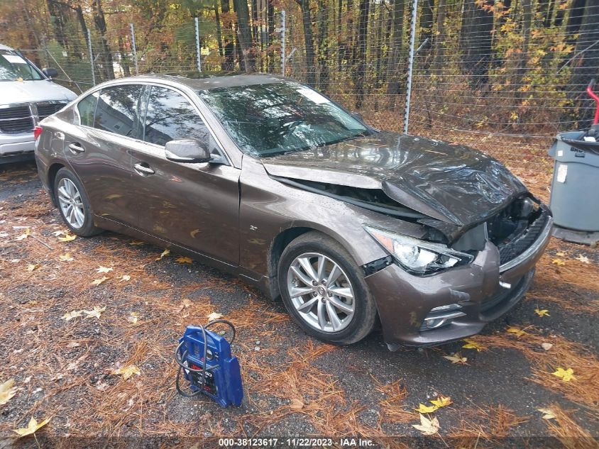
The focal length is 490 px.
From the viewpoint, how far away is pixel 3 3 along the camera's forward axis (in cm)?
1605

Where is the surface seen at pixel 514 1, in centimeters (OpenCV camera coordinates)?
(555, -575, 1254)

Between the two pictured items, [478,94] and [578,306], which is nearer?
[578,306]

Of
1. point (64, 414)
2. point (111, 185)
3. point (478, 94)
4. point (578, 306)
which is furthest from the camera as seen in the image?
point (478, 94)

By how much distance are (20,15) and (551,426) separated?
19938 millimetres

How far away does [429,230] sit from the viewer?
2.87m

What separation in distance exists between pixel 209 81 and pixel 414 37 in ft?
12.9

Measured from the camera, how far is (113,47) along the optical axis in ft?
48.0

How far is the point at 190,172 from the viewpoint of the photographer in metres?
3.75

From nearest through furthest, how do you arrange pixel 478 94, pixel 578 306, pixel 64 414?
pixel 64 414 → pixel 578 306 → pixel 478 94

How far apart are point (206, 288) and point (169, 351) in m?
0.89

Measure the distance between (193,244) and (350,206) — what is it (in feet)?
4.95

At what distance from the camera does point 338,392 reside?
286 centimetres

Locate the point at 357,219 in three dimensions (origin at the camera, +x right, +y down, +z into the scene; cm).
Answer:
(35, -3, 295)

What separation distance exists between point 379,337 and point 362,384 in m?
0.51

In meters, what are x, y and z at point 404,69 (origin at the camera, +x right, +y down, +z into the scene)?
(1.85, -2.73, 8.59)

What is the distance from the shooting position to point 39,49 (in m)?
16.6

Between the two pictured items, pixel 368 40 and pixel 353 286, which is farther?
pixel 368 40

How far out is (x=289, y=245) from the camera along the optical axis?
327cm

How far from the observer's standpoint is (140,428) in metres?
2.65

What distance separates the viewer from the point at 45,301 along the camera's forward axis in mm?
4037

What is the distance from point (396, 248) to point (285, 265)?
852 millimetres
